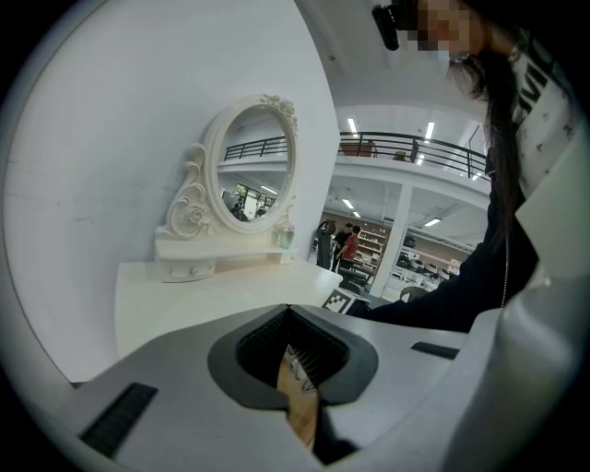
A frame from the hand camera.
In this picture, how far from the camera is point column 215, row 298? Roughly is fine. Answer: ~34 centimetres
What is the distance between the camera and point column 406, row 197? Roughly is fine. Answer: ~218 centimetres
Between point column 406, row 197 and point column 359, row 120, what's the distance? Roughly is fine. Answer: ~327 centimetres
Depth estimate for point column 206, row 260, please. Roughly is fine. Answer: ~39 centimetres
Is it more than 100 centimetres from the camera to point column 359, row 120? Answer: yes
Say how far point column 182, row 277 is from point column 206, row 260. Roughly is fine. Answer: ~9 centimetres
